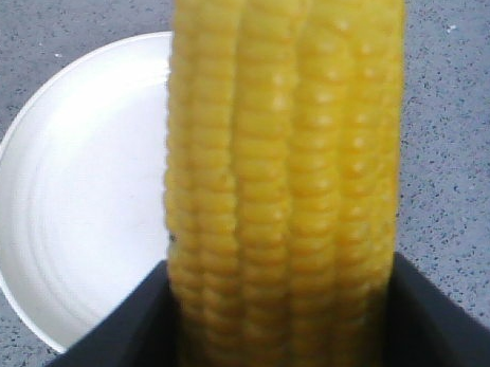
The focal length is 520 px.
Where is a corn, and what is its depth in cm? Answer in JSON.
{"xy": [286, 81], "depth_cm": 8.7}
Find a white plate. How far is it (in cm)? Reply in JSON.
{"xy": [76, 234], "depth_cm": 30.3}
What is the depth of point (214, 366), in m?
0.076
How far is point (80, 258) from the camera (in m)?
0.298
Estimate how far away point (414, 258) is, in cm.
30.5
